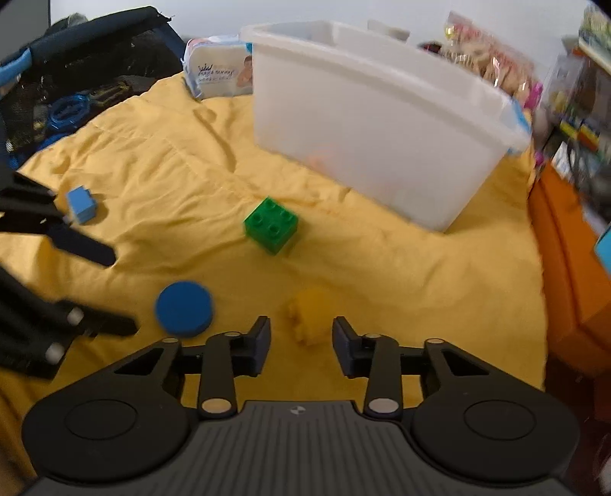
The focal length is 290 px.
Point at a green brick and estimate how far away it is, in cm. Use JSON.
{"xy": [272, 225], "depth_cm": 20.7}
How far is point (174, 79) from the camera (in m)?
0.379
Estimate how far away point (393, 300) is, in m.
0.206
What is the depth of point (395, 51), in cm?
27.6
